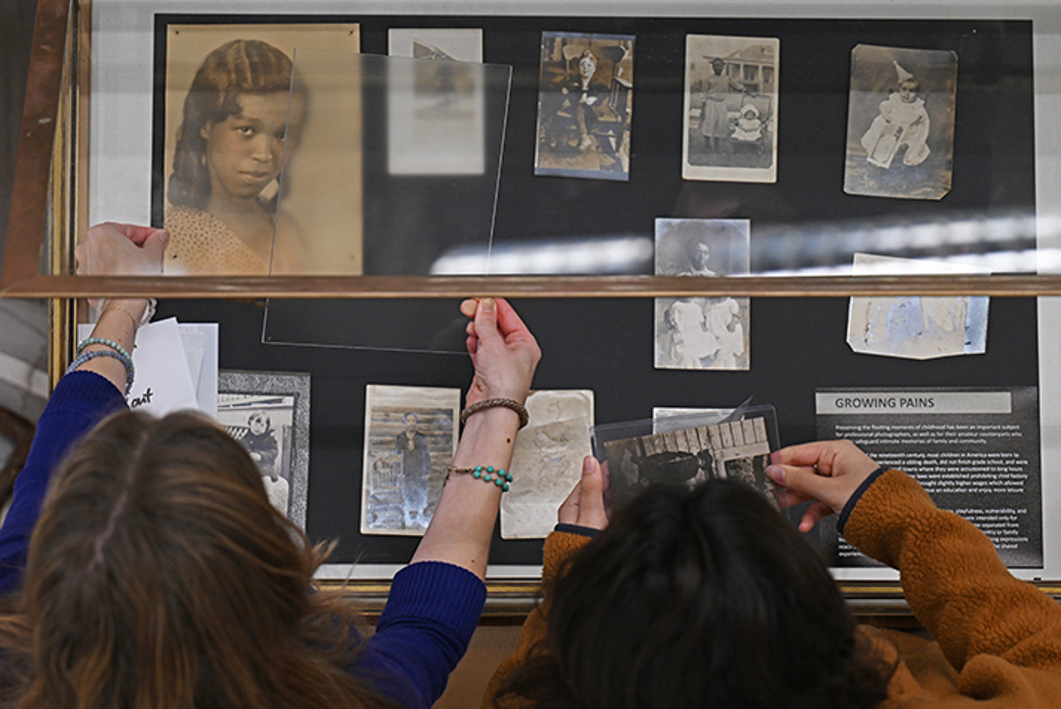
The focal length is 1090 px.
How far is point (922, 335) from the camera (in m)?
1.102
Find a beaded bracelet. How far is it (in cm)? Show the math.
Pixel: (106, 354)
Edges: (75, 357), (135, 372)
Size in pixels = sqrt((135 - 75)^2 + (372 - 357)^2) = 62 px
Physical size ≈ 5.9 cm
Depth = focal length * physical size / size in pixels = 1090 * 5.9 / 62 = 103.7 cm
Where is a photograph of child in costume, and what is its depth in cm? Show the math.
Pixel: (901, 122)
Edges: (896, 196), (905, 49)
Size in pixels = sqrt((905 - 896)^2 + (196 - 49)^2) = 147 px
Physical size ≈ 14.5 cm
Depth = focal length * physical size / size in pixels = 1090 * 14.5 / 147 = 107.5 cm
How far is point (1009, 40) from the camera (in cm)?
108.4
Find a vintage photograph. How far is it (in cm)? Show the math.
Pixel: (251, 149)
Edges: (237, 24), (266, 274)
Size in pixels = sqrt((266 - 237)^2 + (274 - 24)^2) = 252 px
Physical size ≈ 24.8 cm
Depth = focal length * physical size / size in pixels = 1090 * 24.8 / 252 = 107.3 cm
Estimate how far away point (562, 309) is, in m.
1.111
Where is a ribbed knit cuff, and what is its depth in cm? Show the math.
Pixel: (433, 589)
Edges: (391, 590), (485, 602)
Size in pixels = sqrt((485 - 391)^2 + (602 - 590)^2) = 95 px
Physical size ≈ 7.9 cm
Depth = focal length * physical size / size in pixels = 1090 * 7.9 / 95 = 90.6 cm
